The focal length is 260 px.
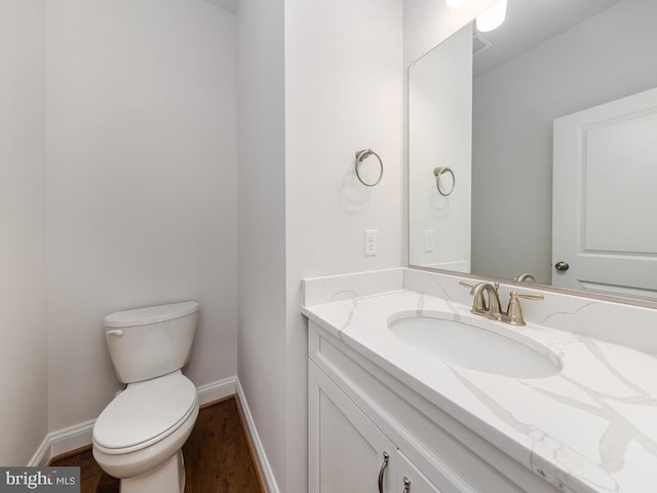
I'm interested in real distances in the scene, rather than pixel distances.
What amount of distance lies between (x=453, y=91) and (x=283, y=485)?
1.74 metres

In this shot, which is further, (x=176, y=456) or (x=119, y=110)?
(x=119, y=110)

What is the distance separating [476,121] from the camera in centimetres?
101

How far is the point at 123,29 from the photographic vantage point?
4.72 ft

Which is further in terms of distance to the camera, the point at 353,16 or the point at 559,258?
the point at 353,16

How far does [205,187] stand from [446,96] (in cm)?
145

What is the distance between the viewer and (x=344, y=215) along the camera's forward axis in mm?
1059

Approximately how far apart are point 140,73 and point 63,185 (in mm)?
752

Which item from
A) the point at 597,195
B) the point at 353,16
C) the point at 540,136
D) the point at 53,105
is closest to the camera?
the point at 597,195

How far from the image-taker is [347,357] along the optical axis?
76cm

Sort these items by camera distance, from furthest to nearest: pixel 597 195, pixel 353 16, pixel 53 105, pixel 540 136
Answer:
1. pixel 53 105
2. pixel 353 16
3. pixel 540 136
4. pixel 597 195

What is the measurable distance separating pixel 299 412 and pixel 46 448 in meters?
1.40

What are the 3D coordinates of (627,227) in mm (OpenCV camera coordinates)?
(782, -50, 676)

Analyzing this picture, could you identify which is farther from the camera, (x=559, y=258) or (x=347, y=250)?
(x=347, y=250)

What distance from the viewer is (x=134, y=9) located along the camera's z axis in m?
1.46

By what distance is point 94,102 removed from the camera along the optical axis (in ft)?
4.54

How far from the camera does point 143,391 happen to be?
122 cm

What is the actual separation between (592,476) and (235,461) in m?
1.54

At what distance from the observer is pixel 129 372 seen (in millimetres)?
1316

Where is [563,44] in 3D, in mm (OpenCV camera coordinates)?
(704, -606, 777)

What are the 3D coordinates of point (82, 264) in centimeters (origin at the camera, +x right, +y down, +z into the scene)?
(-131, 10, 138)

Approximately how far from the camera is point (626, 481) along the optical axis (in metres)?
0.29

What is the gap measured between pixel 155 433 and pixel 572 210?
5.30ft
